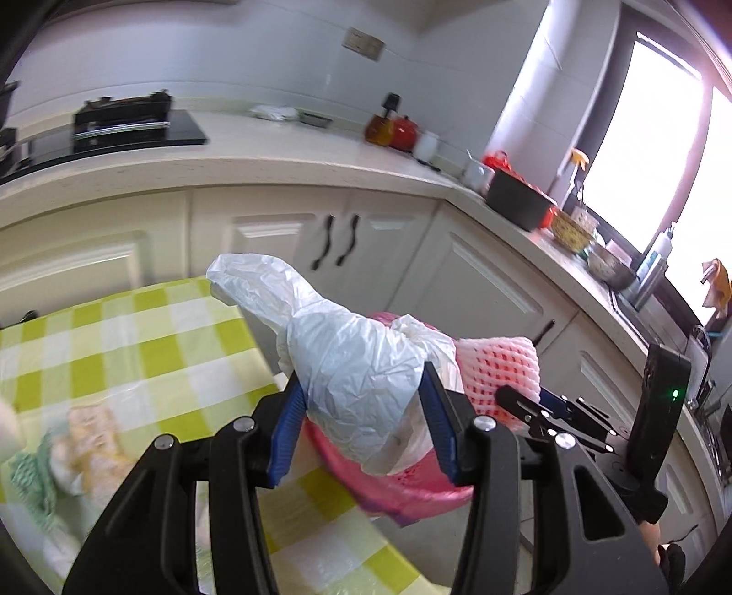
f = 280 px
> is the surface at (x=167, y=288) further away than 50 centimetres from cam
No
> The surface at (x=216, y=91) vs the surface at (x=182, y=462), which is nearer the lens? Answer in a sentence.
Of the surface at (x=216, y=91) and the surface at (x=182, y=462), the one in front from the camera's view is the surface at (x=182, y=462).
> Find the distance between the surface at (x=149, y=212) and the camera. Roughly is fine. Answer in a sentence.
The surface at (x=149, y=212) sits 28 centimetres from the camera.
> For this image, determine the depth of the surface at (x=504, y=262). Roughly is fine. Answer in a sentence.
The surface at (x=504, y=262) has a depth from the camera of 60 centimetres.
